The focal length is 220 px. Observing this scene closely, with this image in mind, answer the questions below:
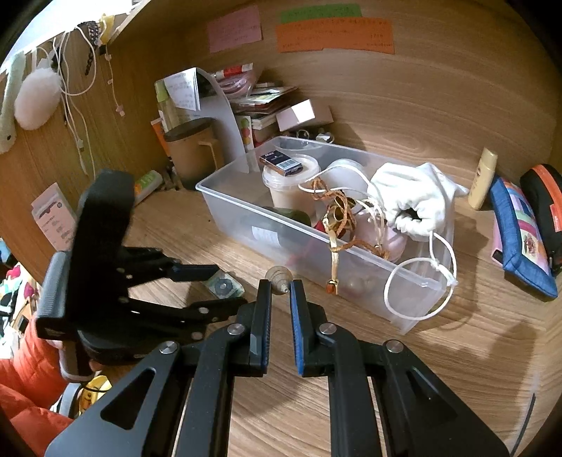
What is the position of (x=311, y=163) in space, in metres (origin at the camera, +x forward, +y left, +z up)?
(0.243, -0.039, 0.083)

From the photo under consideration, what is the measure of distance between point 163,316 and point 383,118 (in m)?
0.388

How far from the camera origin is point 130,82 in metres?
0.293

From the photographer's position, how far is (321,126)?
13.39 inches

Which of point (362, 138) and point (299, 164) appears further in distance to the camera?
point (362, 138)

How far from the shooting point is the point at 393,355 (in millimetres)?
61

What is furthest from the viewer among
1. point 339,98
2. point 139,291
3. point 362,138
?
point 362,138

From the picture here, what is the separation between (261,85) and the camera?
313 millimetres

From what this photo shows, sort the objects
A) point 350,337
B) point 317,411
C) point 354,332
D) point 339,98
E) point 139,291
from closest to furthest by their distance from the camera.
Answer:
1. point 350,337
2. point 317,411
3. point 354,332
4. point 139,291
5. point 339,98

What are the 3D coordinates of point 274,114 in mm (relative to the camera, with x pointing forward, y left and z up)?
(327, 6, 201)

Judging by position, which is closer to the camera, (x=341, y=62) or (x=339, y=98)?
(x=341, y=62)

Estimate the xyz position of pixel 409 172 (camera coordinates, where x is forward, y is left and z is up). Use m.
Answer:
(0.145, -0.105, 0.049)

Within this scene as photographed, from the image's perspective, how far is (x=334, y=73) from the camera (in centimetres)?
28.1

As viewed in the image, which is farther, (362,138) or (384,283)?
(362,138)

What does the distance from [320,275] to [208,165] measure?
10.51 inches

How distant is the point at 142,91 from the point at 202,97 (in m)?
0.186

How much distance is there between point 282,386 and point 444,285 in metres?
0.137

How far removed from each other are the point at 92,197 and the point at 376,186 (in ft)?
0.675

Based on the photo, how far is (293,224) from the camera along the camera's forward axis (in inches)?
6.33

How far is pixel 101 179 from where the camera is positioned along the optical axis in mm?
81

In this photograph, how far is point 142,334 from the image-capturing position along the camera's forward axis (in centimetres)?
10.1

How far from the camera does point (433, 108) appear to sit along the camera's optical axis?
0.741 ft

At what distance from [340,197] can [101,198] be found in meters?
0.161
